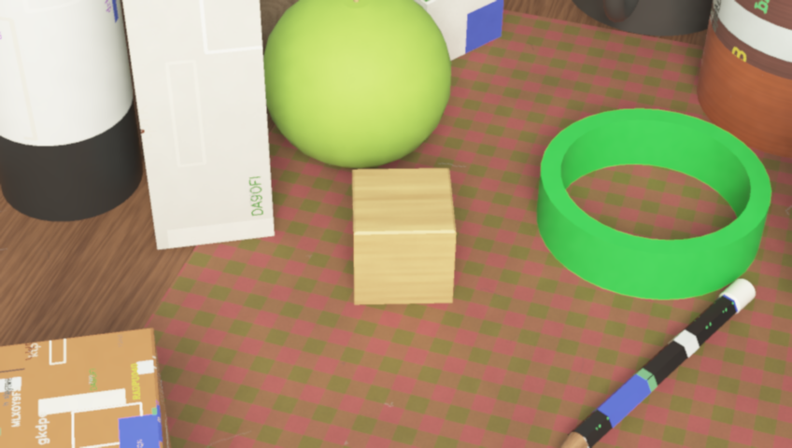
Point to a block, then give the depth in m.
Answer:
(403,236), 0.510 m

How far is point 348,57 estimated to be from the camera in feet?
1.788

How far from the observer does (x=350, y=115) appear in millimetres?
550

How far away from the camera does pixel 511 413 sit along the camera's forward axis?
1.618ft

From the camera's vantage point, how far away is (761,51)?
580 mm

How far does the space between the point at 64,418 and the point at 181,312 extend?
139 millimetres

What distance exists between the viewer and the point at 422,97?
558 millimetres

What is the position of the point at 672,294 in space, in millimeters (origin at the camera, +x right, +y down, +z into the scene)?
(107, 27, 536)

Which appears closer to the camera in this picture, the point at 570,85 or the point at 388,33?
the point at 388,33

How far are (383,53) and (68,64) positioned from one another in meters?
0.121

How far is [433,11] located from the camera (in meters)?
0.629

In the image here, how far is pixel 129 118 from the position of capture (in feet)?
1.850

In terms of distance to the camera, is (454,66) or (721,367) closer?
(721,367)

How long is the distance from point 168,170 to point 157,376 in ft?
0.457

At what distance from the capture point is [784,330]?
1.724 feet

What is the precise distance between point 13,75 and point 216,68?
0.081 m

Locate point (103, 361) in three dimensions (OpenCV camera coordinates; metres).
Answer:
(-0.087, 0.041, 0.409)

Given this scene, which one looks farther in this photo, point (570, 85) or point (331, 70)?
point (570, 85)
